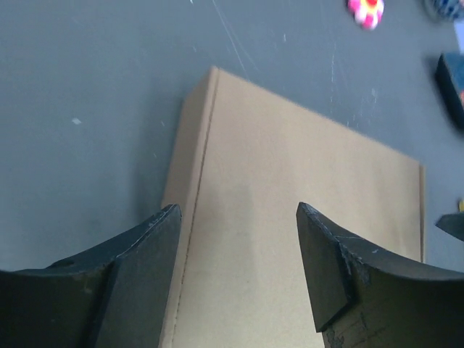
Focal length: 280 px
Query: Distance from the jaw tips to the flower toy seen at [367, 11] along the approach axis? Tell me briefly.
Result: Around 34.5 cm to go.
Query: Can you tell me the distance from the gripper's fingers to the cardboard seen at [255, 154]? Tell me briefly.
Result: 6.5 cm, roughly.
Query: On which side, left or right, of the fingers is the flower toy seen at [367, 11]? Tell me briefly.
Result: I'm going with right.
